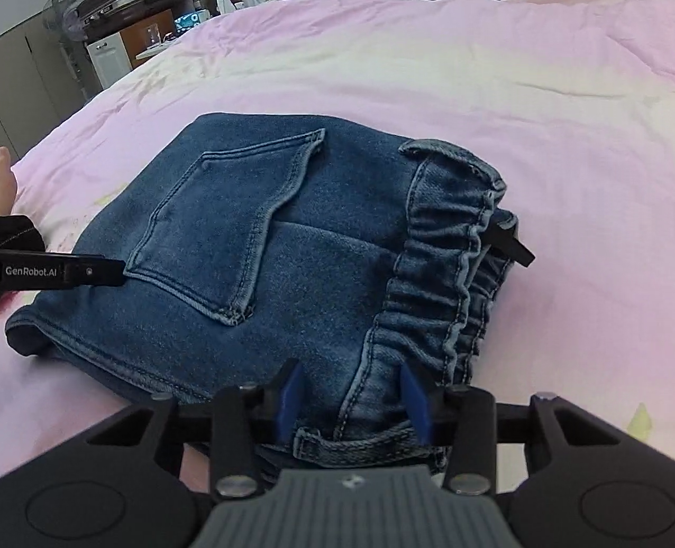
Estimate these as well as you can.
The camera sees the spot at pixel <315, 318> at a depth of 15.8 centimeters.
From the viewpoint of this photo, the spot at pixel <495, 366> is 18.4 centimeters away.
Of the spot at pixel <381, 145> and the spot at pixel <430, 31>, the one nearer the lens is the spot at pixel <381, 145>.
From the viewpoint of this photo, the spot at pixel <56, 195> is 41.7 centimeters away.
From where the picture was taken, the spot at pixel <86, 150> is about 49.2 centimeters away.
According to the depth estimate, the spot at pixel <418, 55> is 47.3 centimeters from the camera.
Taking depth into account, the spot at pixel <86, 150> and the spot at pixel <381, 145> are 51.4 centimeters apart.
